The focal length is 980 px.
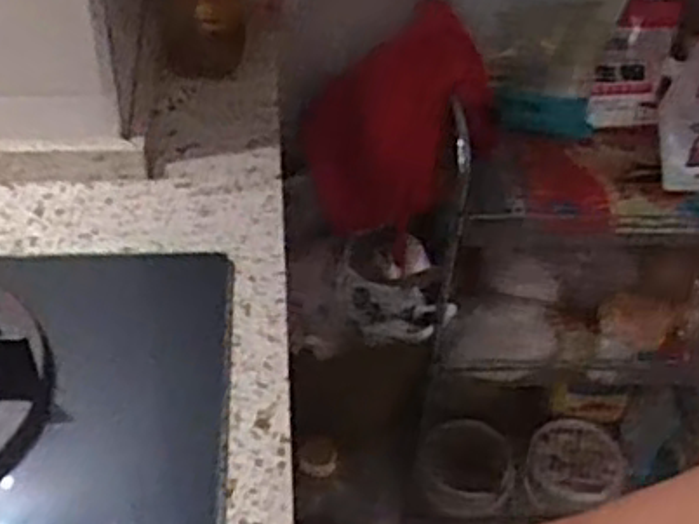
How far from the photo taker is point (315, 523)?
4.896ft

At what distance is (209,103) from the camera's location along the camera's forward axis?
1.04 metres

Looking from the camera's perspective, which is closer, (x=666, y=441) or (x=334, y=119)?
(x=334, y=119)

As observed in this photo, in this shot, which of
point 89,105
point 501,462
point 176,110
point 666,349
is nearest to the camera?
point 89,105

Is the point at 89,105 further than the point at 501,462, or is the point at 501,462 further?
the point at 501,462

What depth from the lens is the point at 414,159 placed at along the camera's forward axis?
4.004 feet

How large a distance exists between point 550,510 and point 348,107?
729 millimetres

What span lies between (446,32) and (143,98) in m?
0.36

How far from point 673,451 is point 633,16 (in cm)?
77.2

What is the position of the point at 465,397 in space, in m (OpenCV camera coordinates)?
(0.183, 0.215, 1.569)

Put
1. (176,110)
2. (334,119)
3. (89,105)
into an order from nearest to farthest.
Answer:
(89,105) → (176,110) → (334,119)

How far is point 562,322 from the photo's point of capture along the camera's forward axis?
1.34 m

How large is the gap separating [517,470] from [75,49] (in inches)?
38.56

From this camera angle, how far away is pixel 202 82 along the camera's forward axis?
3.517ft

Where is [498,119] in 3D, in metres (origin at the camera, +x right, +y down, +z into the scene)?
(0.182, -0.175, 1.199)

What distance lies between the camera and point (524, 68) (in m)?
1.21

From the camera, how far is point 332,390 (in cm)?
115.5

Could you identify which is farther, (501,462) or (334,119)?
(501,462)

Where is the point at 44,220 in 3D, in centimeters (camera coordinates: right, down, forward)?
(-28.7, -3.9, 91.4)

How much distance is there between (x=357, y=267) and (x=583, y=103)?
0.36m

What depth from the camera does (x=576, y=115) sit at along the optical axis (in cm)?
124.9

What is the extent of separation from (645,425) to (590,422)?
10.4 centimetres

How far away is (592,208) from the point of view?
116.0 cm
